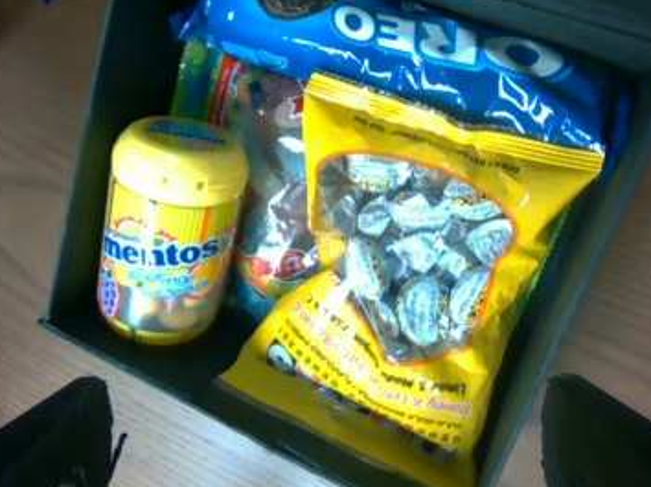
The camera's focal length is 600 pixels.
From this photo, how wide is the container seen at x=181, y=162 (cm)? 5
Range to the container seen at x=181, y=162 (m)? 0.24
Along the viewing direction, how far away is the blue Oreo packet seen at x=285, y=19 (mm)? 239
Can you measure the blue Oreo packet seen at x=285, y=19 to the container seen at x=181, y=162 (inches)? 3
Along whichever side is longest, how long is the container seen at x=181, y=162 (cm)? 10
